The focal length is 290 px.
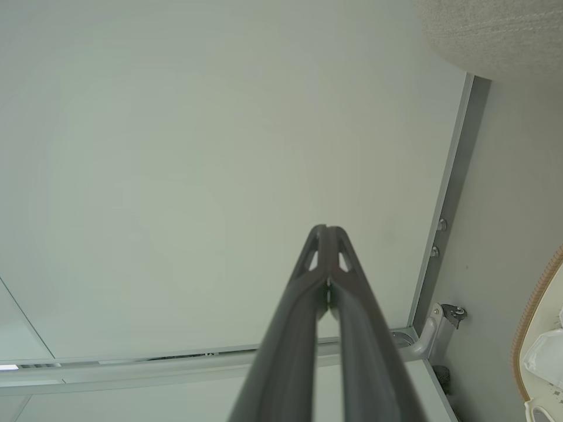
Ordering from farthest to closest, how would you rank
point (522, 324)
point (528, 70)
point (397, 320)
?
1. point (397, 320)
2. point (522, 324)
3. point (528, 70)

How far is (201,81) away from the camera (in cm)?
60.0

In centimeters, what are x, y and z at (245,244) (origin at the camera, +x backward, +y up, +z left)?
(-78.4, -9.0, 9.3)

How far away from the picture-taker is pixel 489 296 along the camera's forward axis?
0.632 metres

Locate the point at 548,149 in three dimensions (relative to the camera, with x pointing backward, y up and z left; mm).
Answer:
(-459, 112, -485)

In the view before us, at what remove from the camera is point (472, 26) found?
21.7 centimetres

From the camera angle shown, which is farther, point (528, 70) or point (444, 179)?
point (444, 179)

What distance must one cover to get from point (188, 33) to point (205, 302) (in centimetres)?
68.5

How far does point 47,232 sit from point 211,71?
1.849 feet

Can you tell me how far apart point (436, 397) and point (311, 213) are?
23.86 inches

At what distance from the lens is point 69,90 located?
1.984 feet

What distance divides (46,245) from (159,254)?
0.271 metres

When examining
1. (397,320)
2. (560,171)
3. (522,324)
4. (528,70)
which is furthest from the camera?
(397,320)

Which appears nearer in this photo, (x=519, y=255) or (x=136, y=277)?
(x=519, y=255)

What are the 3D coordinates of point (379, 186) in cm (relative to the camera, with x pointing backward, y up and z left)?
(-70.1, 6.1, -24.5)

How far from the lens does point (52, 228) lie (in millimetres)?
749

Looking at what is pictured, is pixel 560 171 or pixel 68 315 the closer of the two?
pixel 560 171

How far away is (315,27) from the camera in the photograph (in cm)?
54.7

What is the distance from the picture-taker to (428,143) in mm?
645

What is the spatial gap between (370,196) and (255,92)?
36.3cm

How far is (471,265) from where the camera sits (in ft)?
2.298

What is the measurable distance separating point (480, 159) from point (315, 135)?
410mm

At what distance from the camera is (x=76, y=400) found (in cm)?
83.6
